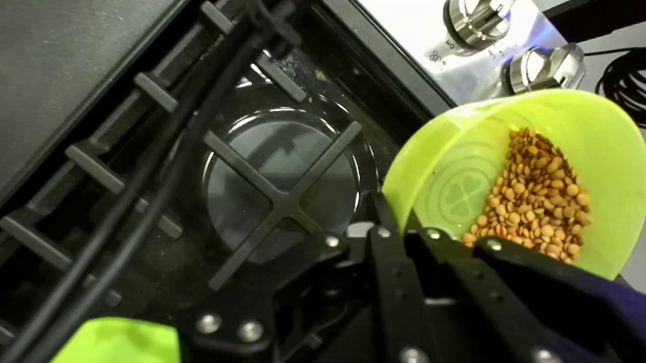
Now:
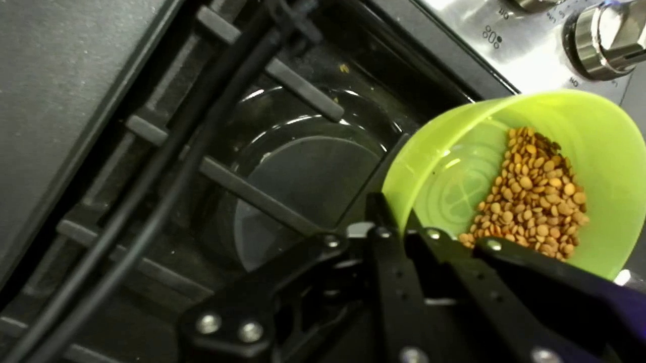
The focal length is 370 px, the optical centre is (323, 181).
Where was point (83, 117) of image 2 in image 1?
[101, 71]
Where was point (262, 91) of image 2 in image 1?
[251, 83]
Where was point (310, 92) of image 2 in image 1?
[281, 76]
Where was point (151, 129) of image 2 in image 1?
[151, 86]
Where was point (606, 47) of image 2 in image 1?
[532, 81]
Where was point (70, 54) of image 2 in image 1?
[102, 22]
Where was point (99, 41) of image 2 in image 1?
[125, 16]
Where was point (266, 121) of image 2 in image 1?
[250, 108]
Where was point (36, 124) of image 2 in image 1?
[64, 70]
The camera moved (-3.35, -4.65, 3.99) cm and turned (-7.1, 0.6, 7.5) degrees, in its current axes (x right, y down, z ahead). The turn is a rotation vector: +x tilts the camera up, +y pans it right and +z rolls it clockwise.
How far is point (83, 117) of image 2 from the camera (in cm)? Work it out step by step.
Same point in image 1: (101, 71)
Lens distortion: small
Without the rotation = (101, 71) rotated by (7.1, -0.6, -7.5) degrees = (70, 50)
Shift in y = 50 - 117 = -67 px
Pixels from centre = 50 - 181 = -131 px
Depth = (focal length * move down - pixels from centre * move ahead) / shift = (370 * (-4.65) - (-131) * 3.99) / (-67) = (-1720.5 - (-522.69)) / (-67) = -1197.81 / (-67) = 17.9 cm
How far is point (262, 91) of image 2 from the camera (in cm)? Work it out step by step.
Same point in image 1: (251, 83)
Lens distortion: small
Without the rotation = (251, 83) rotated by (7.1, -0.6, -7.5) degrees = (228, 43)
Shift in y = 43 - 91 = -48 px
Pixels from centre = 43 - 181 = -138 px
Depth = (focal length * move down - pixels from centre * move ahead) / shift = (370 * (-4.65) - (-138) * 3.99) / (-48) = (-1720.5 - (-550.62)) / (-48) = -1169.88 / (-48) = 24.4 cm
